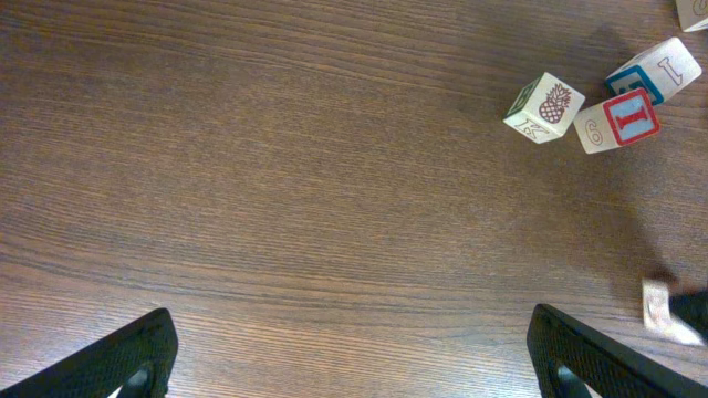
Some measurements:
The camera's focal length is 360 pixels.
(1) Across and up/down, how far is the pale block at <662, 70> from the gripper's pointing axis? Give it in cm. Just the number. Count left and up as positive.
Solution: -19.4, 4.7
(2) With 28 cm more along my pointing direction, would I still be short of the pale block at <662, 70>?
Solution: No.
